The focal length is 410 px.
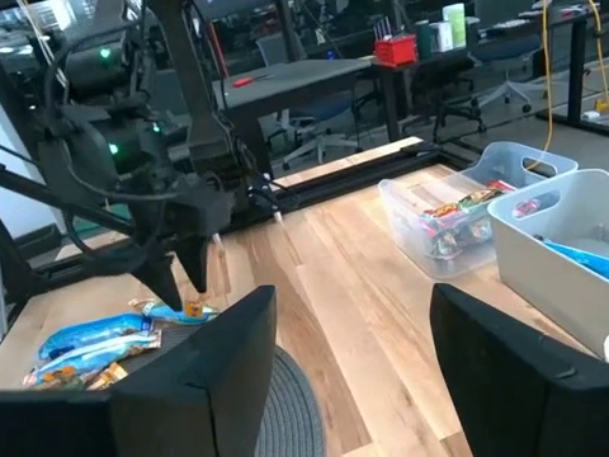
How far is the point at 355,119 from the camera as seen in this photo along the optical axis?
346.7cm

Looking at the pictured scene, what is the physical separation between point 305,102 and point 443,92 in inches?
109.44

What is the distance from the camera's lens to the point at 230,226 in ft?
2.279

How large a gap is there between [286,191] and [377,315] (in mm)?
379

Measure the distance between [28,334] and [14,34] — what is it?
11.537ft

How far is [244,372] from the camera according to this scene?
75mm

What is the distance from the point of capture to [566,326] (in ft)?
1.124

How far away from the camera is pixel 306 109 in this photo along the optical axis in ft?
11.035

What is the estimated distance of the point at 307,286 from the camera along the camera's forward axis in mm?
504

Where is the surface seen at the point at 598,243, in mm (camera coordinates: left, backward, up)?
(-312, -425, -16)

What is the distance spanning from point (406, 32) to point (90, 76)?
2243 mm

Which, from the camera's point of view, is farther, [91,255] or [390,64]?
[390,64]

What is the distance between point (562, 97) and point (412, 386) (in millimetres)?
3881

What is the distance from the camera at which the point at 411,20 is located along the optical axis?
2.574 m

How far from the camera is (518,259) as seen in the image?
14.66 inches

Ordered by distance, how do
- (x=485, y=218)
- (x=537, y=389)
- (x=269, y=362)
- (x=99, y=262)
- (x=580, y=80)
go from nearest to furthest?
(x=537, y=389) < (x=269, y=362) < (x=99, y=262) < (x=485, y=218) < (x=580, y=80)

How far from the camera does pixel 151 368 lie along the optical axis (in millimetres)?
65

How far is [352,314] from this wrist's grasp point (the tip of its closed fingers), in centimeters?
33.9

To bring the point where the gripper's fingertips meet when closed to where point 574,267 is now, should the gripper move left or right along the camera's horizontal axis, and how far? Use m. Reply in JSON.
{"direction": "right", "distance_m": 0.188}

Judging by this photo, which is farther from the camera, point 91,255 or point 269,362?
point 91,255

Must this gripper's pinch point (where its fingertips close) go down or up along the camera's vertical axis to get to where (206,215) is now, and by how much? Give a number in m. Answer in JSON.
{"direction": "up", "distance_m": 0.032}

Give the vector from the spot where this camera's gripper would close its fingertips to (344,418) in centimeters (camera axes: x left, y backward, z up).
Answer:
(-1.8, -21.9, -13.3)

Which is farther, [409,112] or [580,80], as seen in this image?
[409,112]

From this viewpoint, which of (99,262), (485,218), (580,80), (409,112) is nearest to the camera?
(99,262)

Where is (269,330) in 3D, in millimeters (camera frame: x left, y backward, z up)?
(8, -93, -23)

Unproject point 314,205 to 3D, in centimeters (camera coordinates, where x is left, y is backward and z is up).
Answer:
(-1.7, -71.2, 4.0)

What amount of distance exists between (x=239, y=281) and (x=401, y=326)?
0.237 metres
